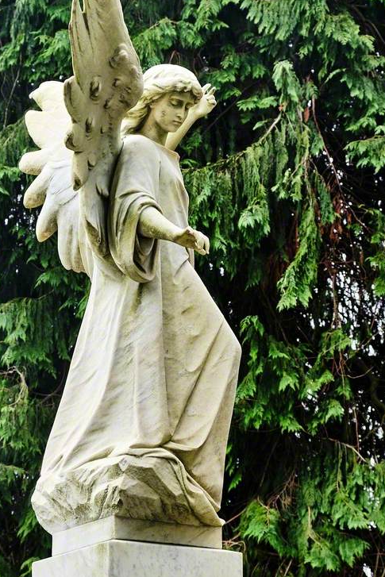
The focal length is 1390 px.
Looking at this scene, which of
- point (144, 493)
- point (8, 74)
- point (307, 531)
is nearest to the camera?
point (144, 493)

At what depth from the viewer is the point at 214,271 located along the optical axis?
978 centimetres

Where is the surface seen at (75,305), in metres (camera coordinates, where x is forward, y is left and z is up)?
(10.11, 0.86, -0.13)

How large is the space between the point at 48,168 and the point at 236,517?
4617 millimetres

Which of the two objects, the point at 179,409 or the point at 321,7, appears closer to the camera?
the point at 179,409

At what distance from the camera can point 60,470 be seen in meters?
4.83

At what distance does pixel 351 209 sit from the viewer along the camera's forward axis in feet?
31.7

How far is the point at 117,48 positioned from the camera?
188 inches

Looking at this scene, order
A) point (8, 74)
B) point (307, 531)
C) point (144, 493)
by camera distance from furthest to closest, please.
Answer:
point (8, 74) → point (307, 531) → point (144, 493)

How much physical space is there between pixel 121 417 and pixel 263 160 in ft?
16.6

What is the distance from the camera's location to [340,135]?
34.4 feet

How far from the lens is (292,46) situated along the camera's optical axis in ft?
32.7

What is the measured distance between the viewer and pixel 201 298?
5.01m

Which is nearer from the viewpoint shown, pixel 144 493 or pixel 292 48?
pixel 144 493

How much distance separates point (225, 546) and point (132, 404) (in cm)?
439

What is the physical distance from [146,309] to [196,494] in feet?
2.20

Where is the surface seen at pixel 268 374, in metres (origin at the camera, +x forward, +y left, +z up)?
(9.39, -0.51, -0.58)

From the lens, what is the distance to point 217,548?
485 cm

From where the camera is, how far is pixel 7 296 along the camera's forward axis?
10716mm

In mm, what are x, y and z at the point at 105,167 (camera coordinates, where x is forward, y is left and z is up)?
(4961, 312, 431)

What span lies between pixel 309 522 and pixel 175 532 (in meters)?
4.58

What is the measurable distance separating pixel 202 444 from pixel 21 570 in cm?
544

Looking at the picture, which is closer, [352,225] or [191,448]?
[191,448]
